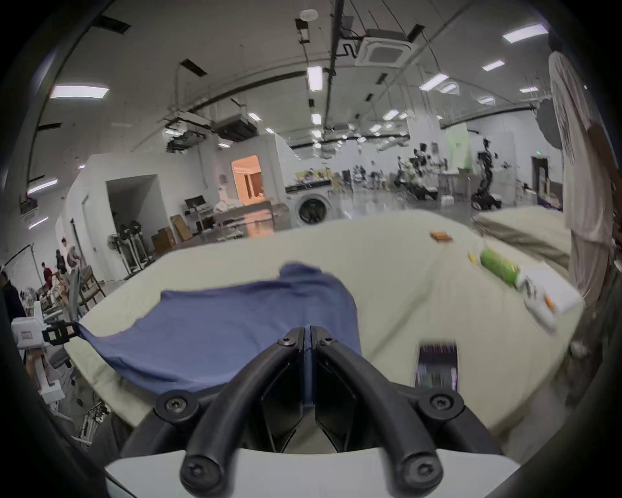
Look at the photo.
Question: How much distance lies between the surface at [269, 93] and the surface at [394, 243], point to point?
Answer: 9.0 metres

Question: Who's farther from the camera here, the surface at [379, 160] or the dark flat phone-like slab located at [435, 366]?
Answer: the surface at [379, 160]

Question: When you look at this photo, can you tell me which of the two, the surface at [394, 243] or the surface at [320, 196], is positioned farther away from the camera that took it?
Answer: the surface at [320, 196]

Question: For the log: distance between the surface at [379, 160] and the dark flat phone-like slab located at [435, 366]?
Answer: 9.3 metres

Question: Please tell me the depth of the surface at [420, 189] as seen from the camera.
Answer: 4.1 metres

